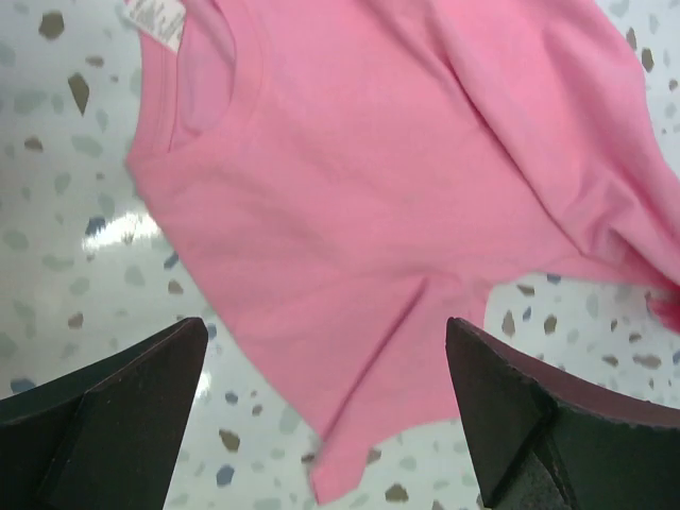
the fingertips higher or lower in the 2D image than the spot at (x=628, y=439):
Higher.
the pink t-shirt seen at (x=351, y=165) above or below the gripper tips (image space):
Above.
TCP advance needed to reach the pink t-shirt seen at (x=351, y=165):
0.179 m.
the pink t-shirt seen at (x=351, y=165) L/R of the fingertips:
Right.
